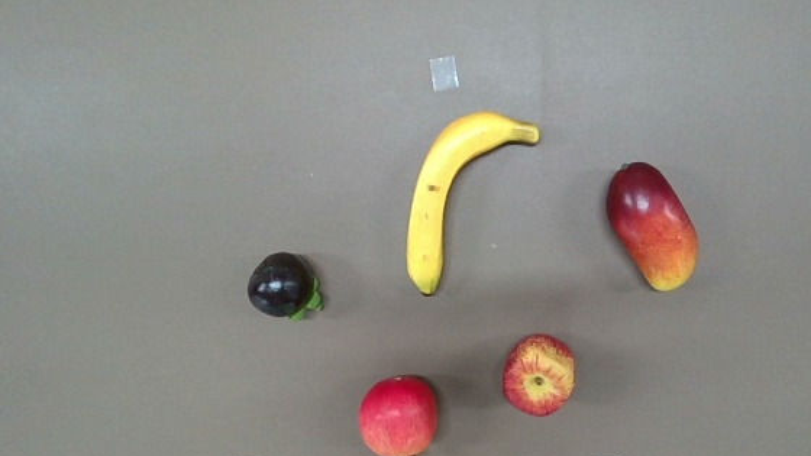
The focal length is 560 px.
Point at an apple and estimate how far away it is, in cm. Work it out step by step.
Location: (539, 374)
Opposite edges: (521, 410), (557, 339)
Size in the image = √((557 - 521)² + (410 - 339)²) = 80 px
Physical size ≈ 7.4 cm
Depth = focal length × physical size / size in the image = 560 × 7.4 / 80 = 51.8 cm
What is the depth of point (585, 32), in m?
0.514
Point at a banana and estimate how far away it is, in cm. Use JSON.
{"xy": [478, 132], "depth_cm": 50.6}
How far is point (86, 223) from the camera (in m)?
0.581
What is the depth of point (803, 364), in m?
0.551
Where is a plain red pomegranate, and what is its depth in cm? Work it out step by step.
Location: (397, 414)
Opposite edges: (359, 420), (436, 420)
Size in the image = 436 - 359 = 77 px
Physical size ≈ 7.3 cm
Depth = focal length × physical size / size in the image = 560 × 7.3 / 77 = 53.1 cm
